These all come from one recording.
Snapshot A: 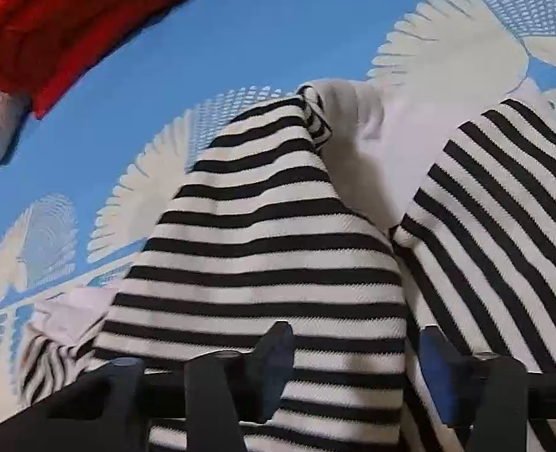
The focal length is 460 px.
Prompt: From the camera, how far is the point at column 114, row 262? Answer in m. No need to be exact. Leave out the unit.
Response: 0.41

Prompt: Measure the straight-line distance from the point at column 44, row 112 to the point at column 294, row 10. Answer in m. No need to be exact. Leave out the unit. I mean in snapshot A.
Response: 0.52

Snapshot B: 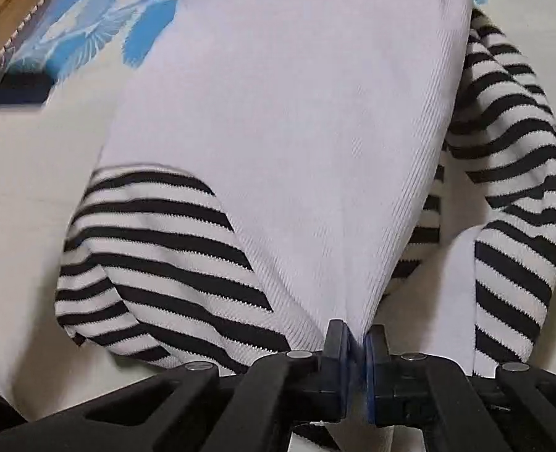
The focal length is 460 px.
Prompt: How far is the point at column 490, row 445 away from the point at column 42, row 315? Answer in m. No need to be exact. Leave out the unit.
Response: 0.39

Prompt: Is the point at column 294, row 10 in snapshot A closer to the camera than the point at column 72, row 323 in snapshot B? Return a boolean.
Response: False

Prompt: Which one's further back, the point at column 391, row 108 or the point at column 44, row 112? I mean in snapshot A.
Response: point at column 44, row 112

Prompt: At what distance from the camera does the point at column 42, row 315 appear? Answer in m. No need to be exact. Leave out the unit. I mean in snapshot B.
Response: 0.37

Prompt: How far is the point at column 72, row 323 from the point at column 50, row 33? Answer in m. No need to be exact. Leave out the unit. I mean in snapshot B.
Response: 0.90

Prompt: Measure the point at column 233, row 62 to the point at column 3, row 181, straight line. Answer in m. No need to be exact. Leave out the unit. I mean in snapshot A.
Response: 0.51

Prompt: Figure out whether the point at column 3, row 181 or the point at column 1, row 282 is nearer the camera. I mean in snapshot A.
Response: point at column 1, row 282

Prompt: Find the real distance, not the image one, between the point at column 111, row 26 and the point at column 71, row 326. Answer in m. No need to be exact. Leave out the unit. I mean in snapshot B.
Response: 0.57

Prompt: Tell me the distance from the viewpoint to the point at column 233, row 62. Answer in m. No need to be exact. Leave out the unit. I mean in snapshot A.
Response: 0.47

